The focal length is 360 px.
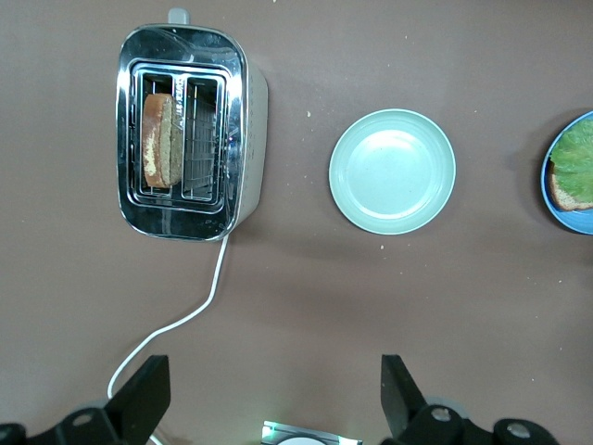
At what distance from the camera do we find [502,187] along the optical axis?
587 millimetres

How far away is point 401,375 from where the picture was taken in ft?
0.424

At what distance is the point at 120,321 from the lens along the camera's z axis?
0.675 meters

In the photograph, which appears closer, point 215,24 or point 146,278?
point 215,24

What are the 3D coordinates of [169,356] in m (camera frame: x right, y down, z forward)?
(-0.250, 0.249, 0.685)

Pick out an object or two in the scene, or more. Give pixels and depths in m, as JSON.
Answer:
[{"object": "toaster", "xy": [185, 129], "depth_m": 0.419}]

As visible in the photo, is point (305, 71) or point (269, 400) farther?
point (269, 400)

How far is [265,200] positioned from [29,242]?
445 mm

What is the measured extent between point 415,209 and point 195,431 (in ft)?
2.004

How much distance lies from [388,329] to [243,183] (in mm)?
394

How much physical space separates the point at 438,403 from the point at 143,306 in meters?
0.586

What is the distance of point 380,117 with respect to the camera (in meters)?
0.556

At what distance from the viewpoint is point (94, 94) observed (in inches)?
23.23

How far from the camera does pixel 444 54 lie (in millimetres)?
551

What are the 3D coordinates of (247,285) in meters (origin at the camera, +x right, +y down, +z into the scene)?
(-0.093, 0.105, 0.645)

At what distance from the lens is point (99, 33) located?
571 mm

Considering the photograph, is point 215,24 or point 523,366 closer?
point 215,24

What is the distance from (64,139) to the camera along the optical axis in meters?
0.609
